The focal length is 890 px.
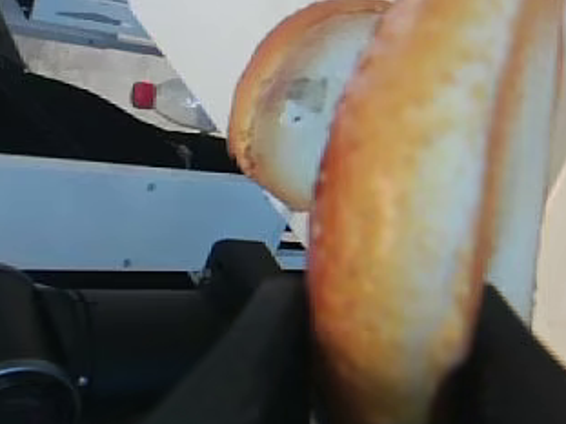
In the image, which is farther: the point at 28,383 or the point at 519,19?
the point at 28,383

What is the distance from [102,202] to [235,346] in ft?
3.036

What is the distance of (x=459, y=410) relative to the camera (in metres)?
0.101

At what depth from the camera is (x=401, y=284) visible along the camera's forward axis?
95 millimetres

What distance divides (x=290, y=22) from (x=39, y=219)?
27.62 inches

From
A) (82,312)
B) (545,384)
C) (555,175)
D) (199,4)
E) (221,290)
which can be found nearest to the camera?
(545,384)

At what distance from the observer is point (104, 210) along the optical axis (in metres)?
1.012

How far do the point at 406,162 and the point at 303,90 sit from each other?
0.800ft

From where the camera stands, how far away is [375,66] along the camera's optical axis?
105 millimetres

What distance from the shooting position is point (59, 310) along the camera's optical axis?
18.74 inches

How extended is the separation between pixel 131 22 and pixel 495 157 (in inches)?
46.15

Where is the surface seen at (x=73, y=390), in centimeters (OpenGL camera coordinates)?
(-9.8, -8.4, -44.2)

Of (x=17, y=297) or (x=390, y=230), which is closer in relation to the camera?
(x=390, y=230)

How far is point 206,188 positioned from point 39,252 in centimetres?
19.5

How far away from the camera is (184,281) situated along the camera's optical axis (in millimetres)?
1116

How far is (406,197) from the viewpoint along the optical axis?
9.4cm

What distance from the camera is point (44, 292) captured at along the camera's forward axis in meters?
0.490

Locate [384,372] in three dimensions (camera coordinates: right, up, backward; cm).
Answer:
(1.1, -1.8, -9.8)

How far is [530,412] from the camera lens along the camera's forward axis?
0.083 m

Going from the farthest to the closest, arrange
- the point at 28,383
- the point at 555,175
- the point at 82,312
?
the point at 82,312 > the point at 28,383 > the point at 555,175

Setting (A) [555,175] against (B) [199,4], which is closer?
(A) [555,175]

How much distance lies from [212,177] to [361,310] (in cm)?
97.2

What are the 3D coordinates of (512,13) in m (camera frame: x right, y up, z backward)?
(0.028, 0.024, -0.104)
